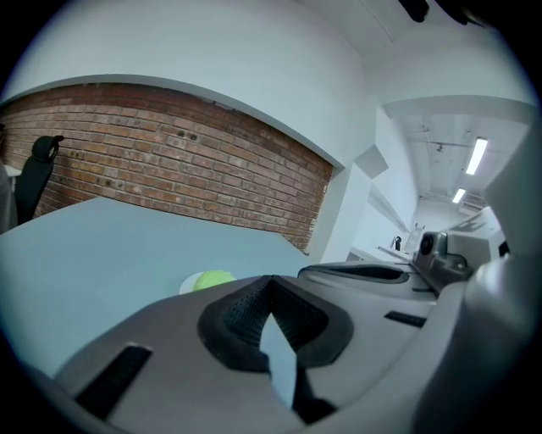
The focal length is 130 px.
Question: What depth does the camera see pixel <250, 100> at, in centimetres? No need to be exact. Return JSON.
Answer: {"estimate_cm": 50}

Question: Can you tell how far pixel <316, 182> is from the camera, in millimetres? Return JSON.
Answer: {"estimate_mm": 960}

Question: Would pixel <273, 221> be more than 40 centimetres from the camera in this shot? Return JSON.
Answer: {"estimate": true}

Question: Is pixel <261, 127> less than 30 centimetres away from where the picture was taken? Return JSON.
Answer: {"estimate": false}

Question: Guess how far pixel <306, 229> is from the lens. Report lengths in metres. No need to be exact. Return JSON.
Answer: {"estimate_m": 1.03}

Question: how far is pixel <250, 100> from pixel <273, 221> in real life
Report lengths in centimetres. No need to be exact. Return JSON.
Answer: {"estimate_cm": 73}

